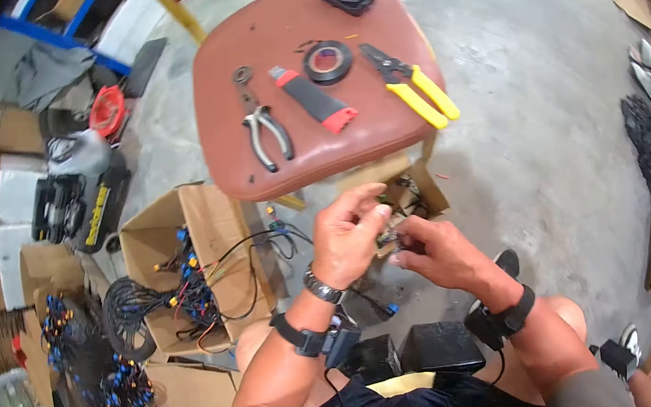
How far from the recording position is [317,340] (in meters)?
0.31

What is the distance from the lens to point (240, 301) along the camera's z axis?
626 mm

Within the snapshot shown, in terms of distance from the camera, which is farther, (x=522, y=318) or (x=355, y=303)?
(x=355, y=303)

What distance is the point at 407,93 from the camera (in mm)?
324

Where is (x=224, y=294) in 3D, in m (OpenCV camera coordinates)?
(-0.247, 0.211, 0.602)

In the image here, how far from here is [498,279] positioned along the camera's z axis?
0.28 metres

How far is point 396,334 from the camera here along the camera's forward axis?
76.5 centimetres

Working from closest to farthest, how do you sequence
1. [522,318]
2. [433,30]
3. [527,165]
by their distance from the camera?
[522,318]
[527,165]
[433,30]

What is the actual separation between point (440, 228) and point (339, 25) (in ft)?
1.12

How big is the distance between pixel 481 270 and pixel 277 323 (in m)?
0.27

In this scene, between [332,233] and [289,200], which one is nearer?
[332,233]

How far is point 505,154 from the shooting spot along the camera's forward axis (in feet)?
2.24

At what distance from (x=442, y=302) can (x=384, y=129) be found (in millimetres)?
607

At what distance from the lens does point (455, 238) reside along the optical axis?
306 mm

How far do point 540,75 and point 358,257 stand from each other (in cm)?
93.2

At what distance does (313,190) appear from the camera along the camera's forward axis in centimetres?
79.6

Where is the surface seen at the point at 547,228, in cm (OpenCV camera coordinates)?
(68.8, 6.8, 65.2)

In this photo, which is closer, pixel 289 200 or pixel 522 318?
pixel 522 318

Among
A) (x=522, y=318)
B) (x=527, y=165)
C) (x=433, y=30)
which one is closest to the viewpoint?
(x=522, y=318)

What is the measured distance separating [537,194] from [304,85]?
0.75 metres

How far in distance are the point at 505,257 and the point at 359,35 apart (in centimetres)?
72.0

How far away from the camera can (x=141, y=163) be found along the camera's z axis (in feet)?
3.41

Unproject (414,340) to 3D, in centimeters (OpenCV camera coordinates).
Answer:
(25.5, 40.7, 71.0)
